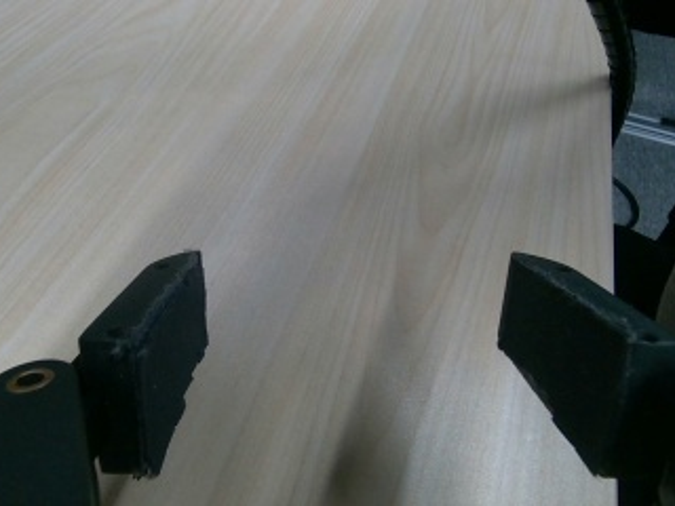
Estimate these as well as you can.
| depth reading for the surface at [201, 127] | 20 cm. |
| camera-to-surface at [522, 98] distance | 23 cm. |
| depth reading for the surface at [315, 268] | 17 cm. |
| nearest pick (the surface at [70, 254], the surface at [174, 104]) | The surface at [70, 254]. |
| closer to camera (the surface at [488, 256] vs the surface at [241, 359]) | The surface at [241, 359]. |
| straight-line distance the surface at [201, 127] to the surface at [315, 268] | 9 cm. |
